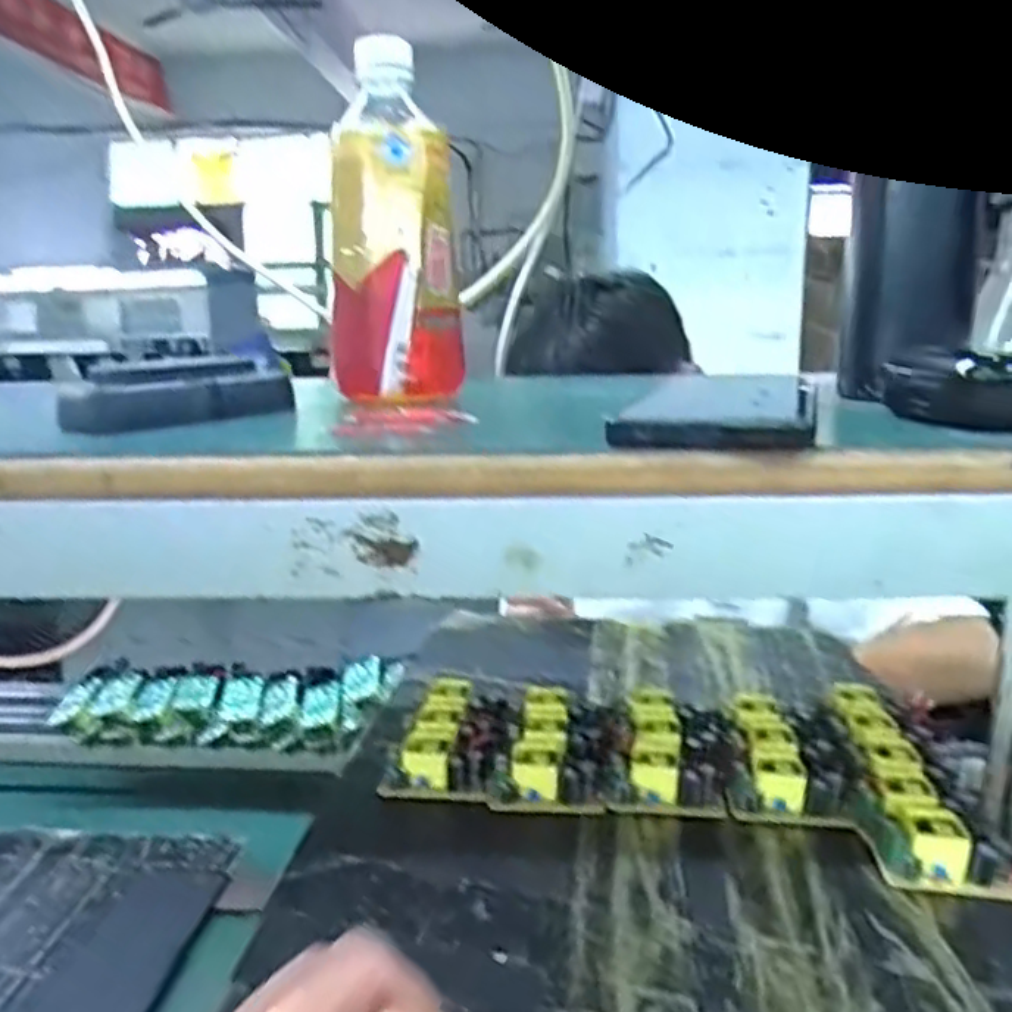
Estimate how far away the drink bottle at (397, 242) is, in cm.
48.2
